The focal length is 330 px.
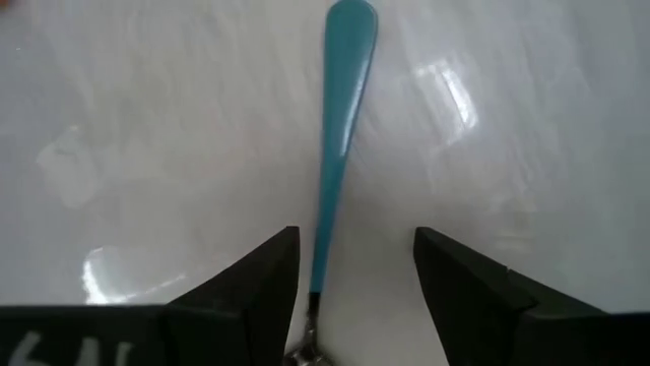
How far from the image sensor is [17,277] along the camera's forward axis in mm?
137

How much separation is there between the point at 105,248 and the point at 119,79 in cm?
6.7

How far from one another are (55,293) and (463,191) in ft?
0.542

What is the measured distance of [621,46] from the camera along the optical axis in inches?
4.01

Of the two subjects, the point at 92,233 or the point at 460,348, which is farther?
the point at 92,233

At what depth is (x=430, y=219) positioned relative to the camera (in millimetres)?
112

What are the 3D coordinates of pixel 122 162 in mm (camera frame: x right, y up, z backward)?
(-81, 9, -128)

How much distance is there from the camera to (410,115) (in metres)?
0.112

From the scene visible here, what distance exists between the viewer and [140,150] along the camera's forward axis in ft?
0.417

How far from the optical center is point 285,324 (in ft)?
0.235

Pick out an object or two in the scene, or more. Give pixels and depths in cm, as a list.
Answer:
- teal-handled spoon [340, 121]: 11.4 cm

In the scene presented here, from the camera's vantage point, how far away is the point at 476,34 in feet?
0.354

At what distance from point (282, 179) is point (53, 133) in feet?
0.321

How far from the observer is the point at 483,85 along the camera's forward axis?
108mm

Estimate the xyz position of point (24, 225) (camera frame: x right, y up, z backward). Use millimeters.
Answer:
(-127, -16, -136)

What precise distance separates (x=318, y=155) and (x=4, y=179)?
0.437 ft

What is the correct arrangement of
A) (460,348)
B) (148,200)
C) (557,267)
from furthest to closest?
(148,200) → (557,267) → (460,348)
